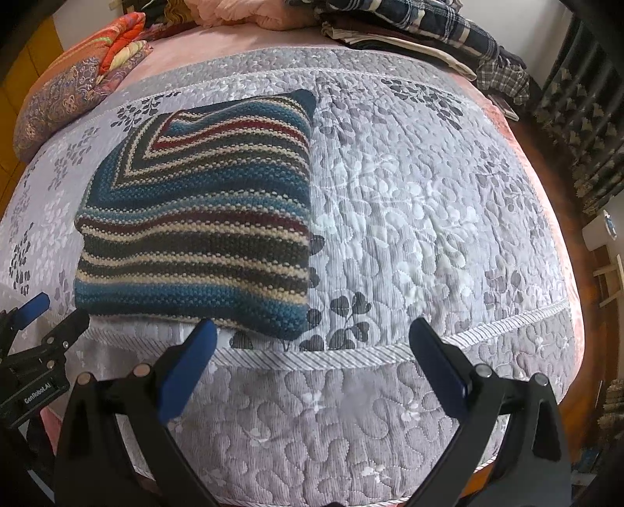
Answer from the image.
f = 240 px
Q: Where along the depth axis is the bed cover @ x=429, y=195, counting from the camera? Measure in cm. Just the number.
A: 27.5
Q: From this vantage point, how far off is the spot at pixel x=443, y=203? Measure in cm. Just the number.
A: 27.2
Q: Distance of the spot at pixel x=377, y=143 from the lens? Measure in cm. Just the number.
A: 30.5
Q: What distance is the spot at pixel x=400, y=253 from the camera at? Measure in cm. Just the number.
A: 24.3
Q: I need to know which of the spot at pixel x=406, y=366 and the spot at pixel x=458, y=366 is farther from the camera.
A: spot at pixel x=406, y=366
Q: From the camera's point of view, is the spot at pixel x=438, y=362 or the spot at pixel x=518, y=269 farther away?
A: spot at pixel x=518, y=269
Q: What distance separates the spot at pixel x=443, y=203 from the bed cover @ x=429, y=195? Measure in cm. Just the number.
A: 2.1
